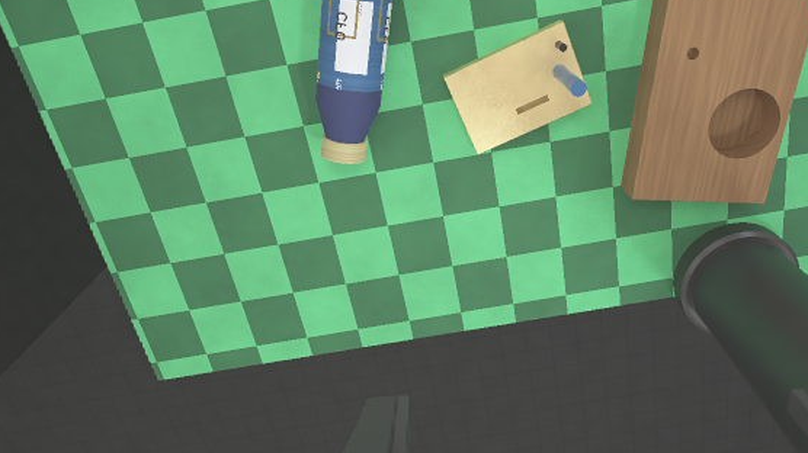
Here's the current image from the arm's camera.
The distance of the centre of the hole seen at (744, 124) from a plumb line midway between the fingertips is 7.4 inches.
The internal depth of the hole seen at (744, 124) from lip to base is 1.0 inches.
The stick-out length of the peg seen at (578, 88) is 2.2 inches.
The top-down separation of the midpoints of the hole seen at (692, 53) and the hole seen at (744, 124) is 2.4 inches.
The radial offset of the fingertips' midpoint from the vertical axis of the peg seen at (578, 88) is 2.5 inches.
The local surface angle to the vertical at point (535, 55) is 90 deg.
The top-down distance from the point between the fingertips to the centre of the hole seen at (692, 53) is 5.6 inches.
